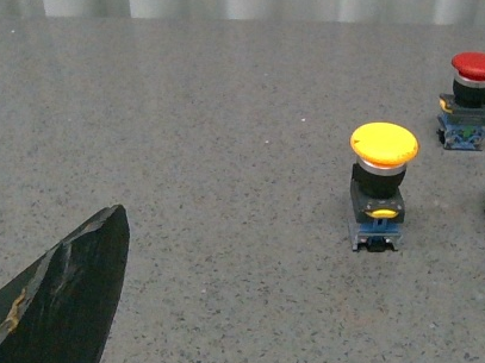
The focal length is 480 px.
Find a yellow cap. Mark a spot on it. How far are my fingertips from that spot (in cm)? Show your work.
Where the fingertips would meet: pixel (314, 216), depth ≈ 10.2 cm
Yellow cap: pixel (383, 144), depth ≈ 27.5 cm
Ahead = object depth - fingertip depth = 27.5 - 10.2 = 17.3 cm
Right of the fingertips ≈ 5.5 cm
Down from the fingertips ≈ -0.5 cm
Total distance = √(ahead² + right² + down²) = √(17.3² + 5.5² + (-0.5)²) = 18.2 cm
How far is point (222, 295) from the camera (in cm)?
26.8
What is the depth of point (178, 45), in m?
0.612
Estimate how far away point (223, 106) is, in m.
0.466
